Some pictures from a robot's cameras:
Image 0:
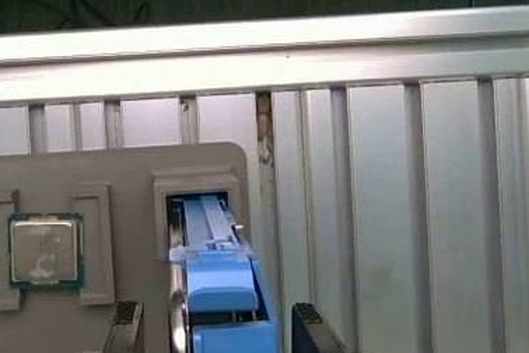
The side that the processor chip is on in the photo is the left.
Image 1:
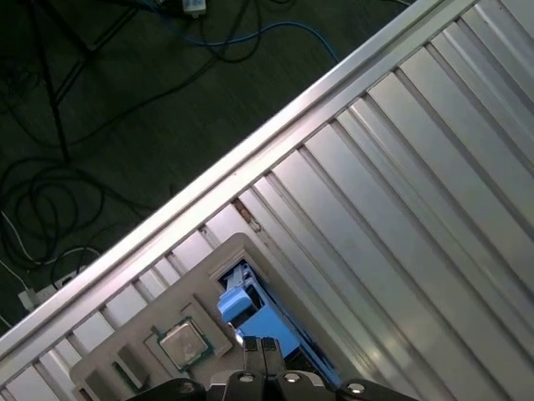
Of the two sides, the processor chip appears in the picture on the left.
